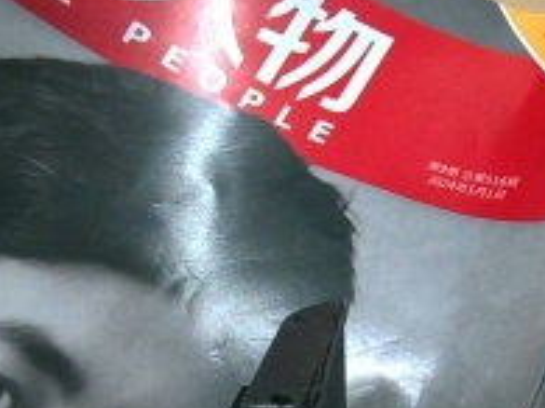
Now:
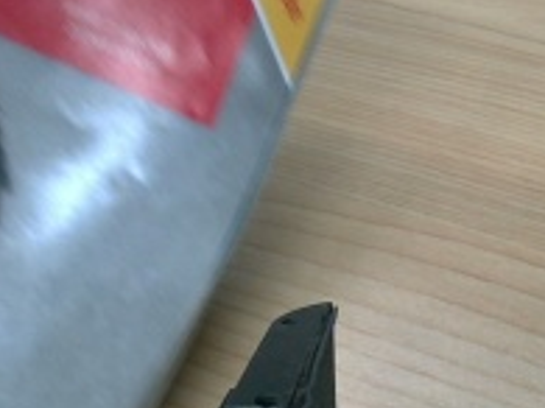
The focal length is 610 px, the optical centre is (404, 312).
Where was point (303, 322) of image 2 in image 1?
on the gripper
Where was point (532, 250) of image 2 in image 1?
out of view
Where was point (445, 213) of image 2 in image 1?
out of view
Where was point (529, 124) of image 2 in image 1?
out of view
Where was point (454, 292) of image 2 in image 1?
out of view
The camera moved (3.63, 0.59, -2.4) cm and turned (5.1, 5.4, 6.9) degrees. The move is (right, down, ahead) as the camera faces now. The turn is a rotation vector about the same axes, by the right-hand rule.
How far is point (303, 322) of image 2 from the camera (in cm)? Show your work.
In image 1: it moves with the camera, so can't triangulate
Estimated depth ≈ 8.9 cm
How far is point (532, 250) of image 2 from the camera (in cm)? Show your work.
In image 1: out of view, so can't triangulate
Estimated depth ≈ 15.3 cm
